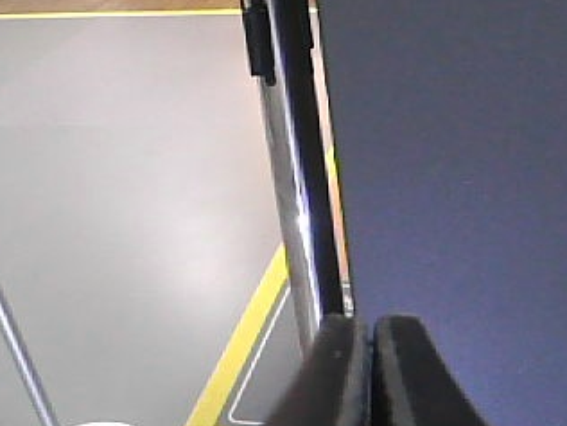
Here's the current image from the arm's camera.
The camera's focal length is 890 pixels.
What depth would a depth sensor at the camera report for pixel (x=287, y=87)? From the lens, pixel (x=287, y=87) is about 0.89 m away.
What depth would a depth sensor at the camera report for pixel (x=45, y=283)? From the lens, pixel (x=45, y=283) is about 2.12 m away.
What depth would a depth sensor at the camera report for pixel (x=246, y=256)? From the lens, pixel (x=246, y=256) is about 2.07 m away.
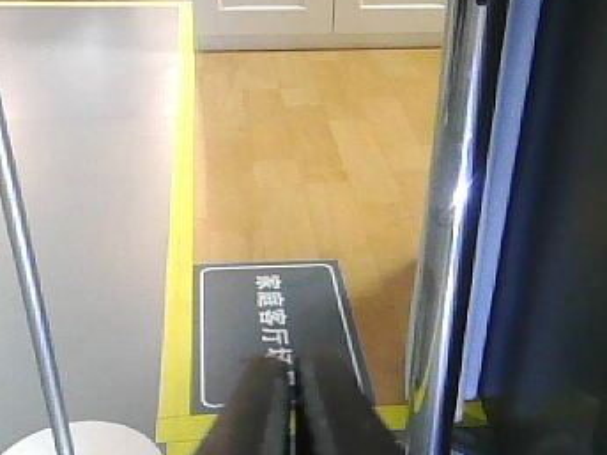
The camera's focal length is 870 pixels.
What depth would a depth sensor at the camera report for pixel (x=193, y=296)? From the lens, pixel (x=193, y=296) is about 1.70 m away.
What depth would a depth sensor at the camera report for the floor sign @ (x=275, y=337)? From the lens, the floor sign @ (x=275, y=337) is about 1.60 m away.
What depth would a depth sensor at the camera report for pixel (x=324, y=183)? From the lens, pixel (x=324, y=183) is about 2.14 m away.
